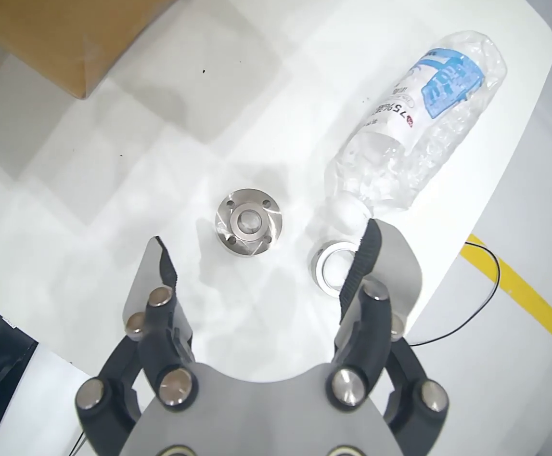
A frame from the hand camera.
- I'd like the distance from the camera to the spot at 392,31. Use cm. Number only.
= 20.3
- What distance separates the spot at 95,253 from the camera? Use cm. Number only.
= 19.0
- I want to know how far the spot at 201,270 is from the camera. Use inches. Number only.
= 7.9
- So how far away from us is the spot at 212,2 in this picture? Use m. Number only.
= 0.185
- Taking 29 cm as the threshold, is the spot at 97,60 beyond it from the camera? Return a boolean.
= false
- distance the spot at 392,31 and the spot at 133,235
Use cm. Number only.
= 30.2
